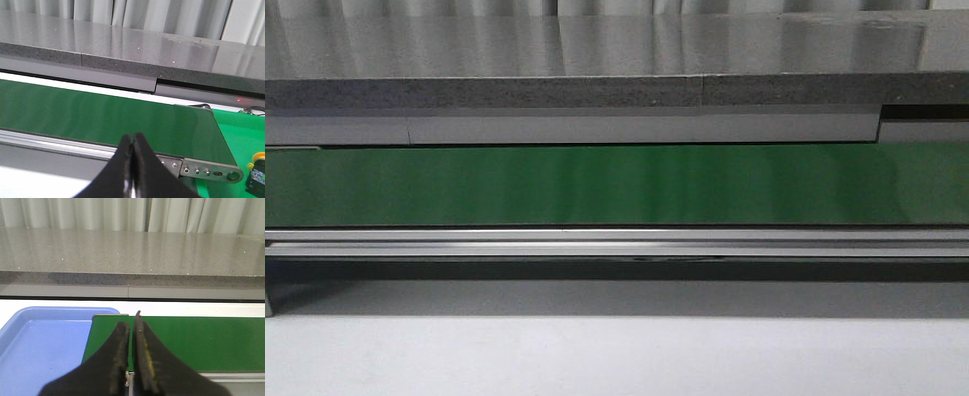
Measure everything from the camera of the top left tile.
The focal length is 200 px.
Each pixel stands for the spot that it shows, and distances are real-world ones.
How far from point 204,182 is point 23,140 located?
26.7cm

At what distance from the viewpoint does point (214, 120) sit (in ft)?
1.236

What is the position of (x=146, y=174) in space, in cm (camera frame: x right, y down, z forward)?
(0.5, 2.9, 7.4)

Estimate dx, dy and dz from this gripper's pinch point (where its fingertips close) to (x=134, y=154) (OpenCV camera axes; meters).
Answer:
(-0.002, -0.005, -0.026)

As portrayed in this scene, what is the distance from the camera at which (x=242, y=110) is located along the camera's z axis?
1.894 ft

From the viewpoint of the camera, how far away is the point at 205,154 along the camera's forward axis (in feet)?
0.945

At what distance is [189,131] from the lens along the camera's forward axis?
334 millimetres

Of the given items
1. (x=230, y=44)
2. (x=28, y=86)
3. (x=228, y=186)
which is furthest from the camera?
(x=230, y=44)

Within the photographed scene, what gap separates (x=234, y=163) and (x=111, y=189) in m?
0.267

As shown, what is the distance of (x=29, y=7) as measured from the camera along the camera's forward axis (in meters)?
1.147

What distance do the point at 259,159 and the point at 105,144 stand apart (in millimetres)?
271

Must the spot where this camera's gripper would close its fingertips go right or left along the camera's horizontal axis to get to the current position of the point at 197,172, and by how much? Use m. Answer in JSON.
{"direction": "right", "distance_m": 0.086}

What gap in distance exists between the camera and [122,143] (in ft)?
0.327

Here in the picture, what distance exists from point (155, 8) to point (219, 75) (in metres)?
0.682

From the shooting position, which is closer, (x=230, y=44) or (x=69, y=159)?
(x=69, y=159)

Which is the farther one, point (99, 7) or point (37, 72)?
point (99, 7)

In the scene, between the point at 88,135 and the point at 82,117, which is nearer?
the point at 88,135

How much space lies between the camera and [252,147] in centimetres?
42.9

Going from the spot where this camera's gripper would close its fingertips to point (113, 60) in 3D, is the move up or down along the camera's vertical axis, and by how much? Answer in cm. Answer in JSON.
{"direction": "up", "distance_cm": 12.5}

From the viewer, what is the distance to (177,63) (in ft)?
1.942

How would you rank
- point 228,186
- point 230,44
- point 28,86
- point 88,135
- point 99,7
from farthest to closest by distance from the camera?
point 99,7, point 230,44, point 28,86, point 228,186, point 88,135

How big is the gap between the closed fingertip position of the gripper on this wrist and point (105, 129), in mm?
204

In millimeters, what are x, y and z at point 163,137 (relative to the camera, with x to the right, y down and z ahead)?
(49, 66, 312)

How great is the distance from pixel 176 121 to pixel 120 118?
9.8 cm

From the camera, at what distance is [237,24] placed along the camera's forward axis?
1.070 meters

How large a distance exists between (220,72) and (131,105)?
31.1cm

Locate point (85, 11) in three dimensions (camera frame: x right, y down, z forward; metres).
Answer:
(-0.253, -0.459, 1.138)
